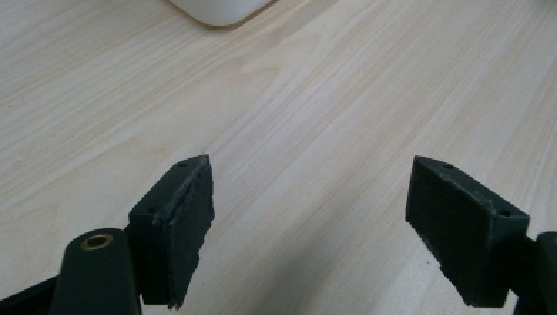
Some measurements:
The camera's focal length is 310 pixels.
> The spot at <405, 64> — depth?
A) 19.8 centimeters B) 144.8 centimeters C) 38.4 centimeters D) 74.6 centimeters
A
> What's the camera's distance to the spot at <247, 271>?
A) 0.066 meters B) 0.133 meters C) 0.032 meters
B
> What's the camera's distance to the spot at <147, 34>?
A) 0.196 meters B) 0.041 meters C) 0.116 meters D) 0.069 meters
A
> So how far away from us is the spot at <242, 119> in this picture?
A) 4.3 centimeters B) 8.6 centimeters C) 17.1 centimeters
C
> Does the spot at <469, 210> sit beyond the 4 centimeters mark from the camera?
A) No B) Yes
B
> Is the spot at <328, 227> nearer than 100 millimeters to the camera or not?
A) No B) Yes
A
